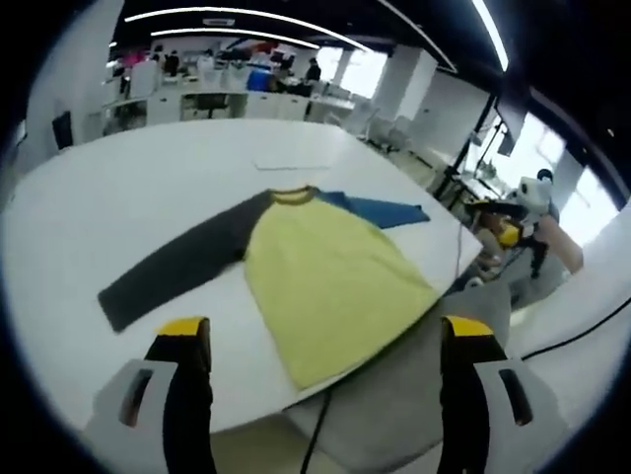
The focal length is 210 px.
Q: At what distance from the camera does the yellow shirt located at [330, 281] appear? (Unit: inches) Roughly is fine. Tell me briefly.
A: Approximately 15 inches.
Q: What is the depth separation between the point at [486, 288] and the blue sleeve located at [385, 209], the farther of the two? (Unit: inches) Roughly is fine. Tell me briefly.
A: About 11 inches further away.
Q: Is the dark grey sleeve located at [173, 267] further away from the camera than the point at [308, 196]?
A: No.
